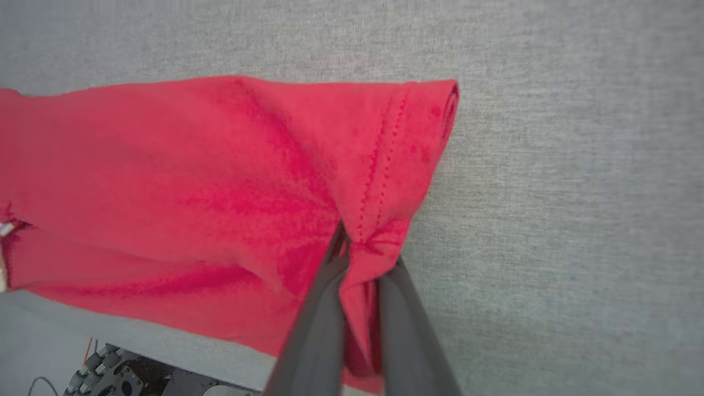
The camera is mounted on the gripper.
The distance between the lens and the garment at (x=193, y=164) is 12.6 centimeters.
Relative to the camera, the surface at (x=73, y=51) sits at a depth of 17.1 centimeters.
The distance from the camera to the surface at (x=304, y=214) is 11.6 centimeters.
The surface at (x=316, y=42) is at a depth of 12.6 centimeters.
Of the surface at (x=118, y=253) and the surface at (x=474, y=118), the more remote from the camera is the surface at (x=118, y=253).
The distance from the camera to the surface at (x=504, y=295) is 10.9 centimeters.
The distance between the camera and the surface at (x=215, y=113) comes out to 12.1 centimeters.
